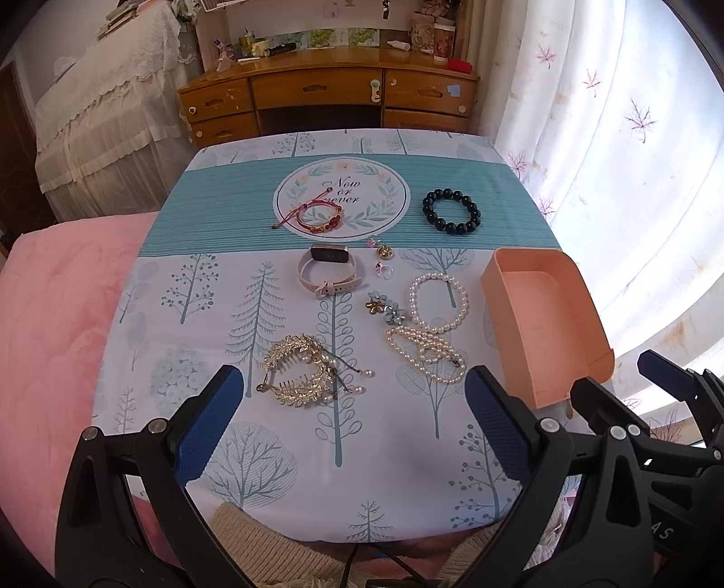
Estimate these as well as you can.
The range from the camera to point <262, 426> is 9 in.
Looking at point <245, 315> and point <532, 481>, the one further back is point <245, 315>.
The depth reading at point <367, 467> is 8 in.
